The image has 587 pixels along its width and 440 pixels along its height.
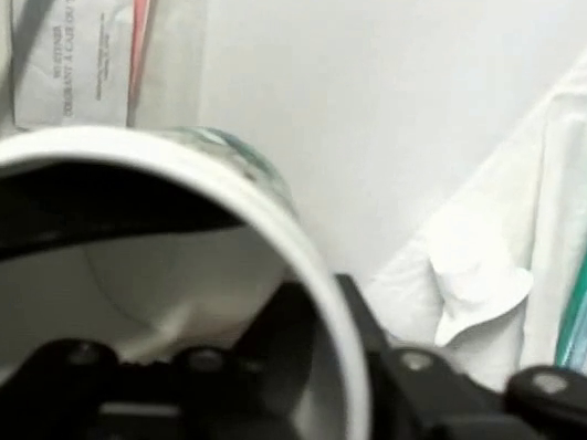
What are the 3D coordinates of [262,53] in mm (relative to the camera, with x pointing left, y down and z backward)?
(12, -60, -299)

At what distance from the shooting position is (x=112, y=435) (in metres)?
0.104

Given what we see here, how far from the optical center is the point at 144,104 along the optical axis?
0.995 ft

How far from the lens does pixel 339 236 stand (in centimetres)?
34.1

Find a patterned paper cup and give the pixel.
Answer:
[107, 297]

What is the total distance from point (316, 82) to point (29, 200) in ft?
0.663

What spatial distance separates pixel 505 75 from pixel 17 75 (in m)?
0.179

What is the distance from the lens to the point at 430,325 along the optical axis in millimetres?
361

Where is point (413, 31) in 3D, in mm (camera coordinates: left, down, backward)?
(-41, -67, -303)

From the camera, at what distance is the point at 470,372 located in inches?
14.87

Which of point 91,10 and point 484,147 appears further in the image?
point 484,147

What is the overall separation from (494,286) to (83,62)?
0.578 feet

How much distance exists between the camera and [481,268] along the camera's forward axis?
12.86 inches

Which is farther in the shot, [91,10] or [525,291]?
[525,291]

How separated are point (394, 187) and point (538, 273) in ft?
0.219

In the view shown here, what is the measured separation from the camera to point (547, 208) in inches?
13.22

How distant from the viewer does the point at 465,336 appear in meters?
0.366
